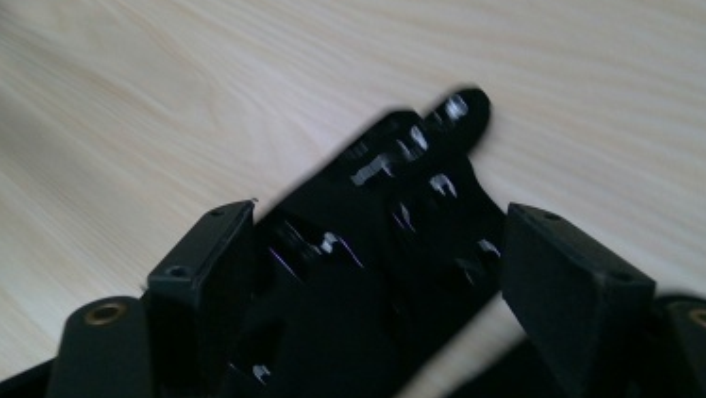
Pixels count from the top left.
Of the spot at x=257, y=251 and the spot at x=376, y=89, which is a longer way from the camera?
the spot at x=376, y=89
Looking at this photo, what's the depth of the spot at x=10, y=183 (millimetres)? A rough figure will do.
221 millimeters
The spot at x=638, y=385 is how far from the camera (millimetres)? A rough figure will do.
68 millimeters
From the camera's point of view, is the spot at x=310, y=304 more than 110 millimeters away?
yes
